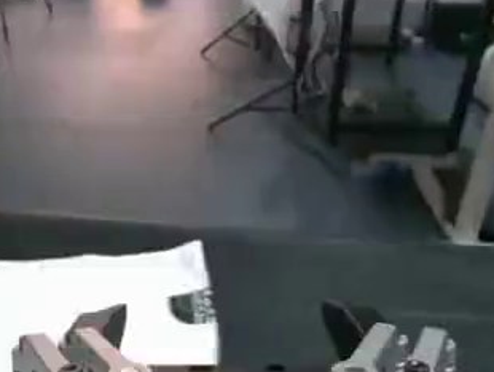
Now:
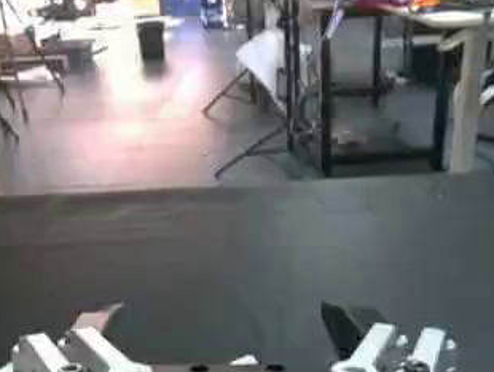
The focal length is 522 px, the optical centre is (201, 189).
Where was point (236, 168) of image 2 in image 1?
[232, 123]
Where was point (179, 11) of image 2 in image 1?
out of view
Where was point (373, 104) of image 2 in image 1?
[386, 65]
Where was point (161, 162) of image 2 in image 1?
[151, 106]
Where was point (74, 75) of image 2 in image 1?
out of view
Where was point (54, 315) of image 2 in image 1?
out of view
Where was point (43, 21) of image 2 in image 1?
out of view
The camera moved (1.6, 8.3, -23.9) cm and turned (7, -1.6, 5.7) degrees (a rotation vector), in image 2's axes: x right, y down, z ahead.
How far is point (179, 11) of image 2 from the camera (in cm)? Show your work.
Same point in image 1: out of view, so can't triangulate
Depth by eye ≈ 638.7 cm
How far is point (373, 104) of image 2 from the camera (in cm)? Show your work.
Same point in image 1: (386, 65)
Lens distortion: small
Without the rotation = (386, 65) rotated by (-7, 1.6, -5.7) degrees = (388, 112)
Parallax in x = 388 - 373 = 15 px
Pixels from centre = 388 - 201 = 187 px
Depth = (focal length × move right - pixels from centre × move ahead) / parallax = (522 × 1.6 - 187 × (-23.9)) / 15 = (835.2 - (-4469.3)) / 15 = 5304.5 / 15 = 353.6 cm
